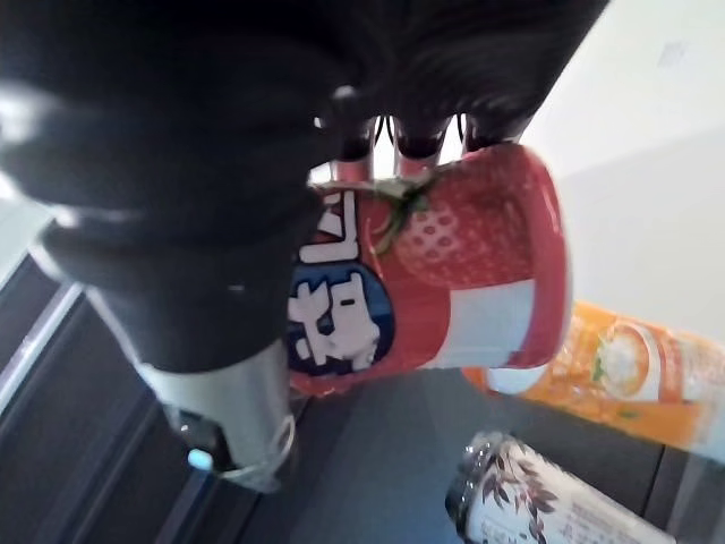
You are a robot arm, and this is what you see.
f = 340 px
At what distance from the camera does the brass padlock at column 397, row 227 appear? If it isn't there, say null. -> null
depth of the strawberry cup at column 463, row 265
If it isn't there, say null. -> 8.8 centimetres
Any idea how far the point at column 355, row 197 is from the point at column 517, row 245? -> 4.3 centimetres
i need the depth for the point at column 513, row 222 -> 8.7 centimetres
